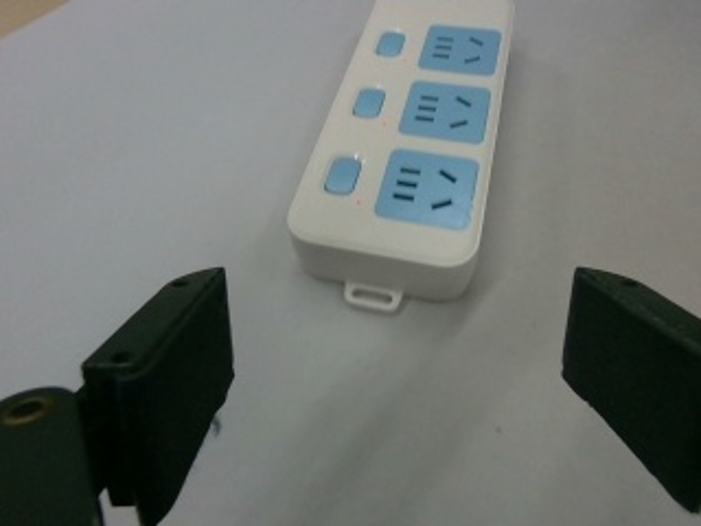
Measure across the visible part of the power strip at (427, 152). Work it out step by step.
Real span ≈ 7.0 cm
Opposite edges: (320, 136), (491, 163)
Span in the image = √((491 − 320)² + (163 − 136)²) = 173 px
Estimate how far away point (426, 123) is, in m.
0.196
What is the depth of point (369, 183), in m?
0.183
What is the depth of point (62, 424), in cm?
6.1
